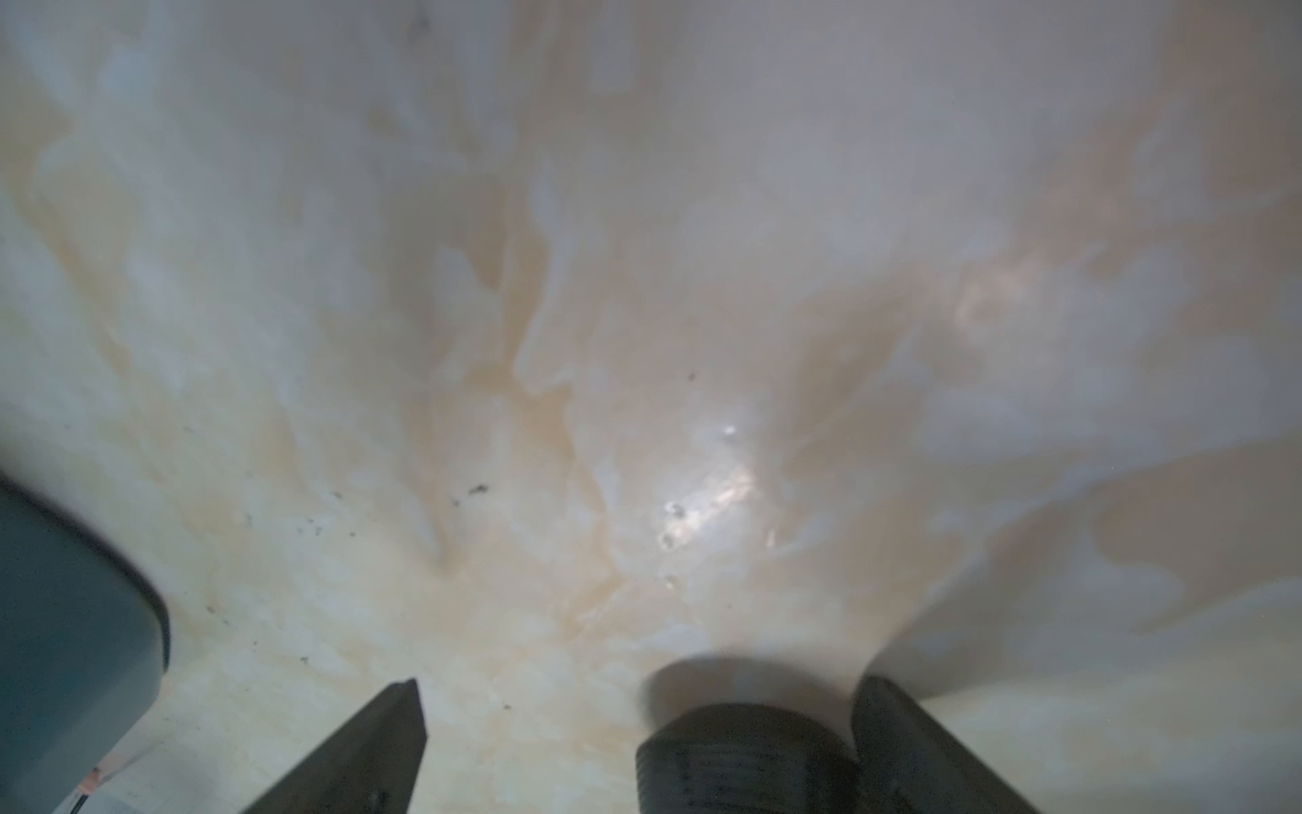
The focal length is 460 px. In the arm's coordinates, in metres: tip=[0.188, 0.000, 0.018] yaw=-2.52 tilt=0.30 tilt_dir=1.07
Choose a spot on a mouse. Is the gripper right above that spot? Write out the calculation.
Mouse: at (747, 753)
Going straight down, the gripper lands at: (656, 646)
Error right in the image: about 0.023 m
Error up in the image: about -0.011 m
Image right, in the arm's axes = (cos(yaw), sin(yaw)) = (cos(-2.52), sin(-2.52)) = (-0.813, -0.582)
Image up, in the arm's axes = (-sin(yaw), cos(yaw)) = (0.582, -0.813)
Move = error right * image right + error up * image up = 0.023 * (-0.813, -0.582) + (-0.011) * (0.582, -0.813) = (-0.025, -0.004) m
Target = tip + move = (0.188, 0.000) + (-0.025, -0.004) = (0.163, -0.004) m
Length of the move = sqrt((-0.025)^2 + (-0.004)^2) = 0.025 m
Lined up (within 0.02 m)? 0.025 >= 0.02, so no
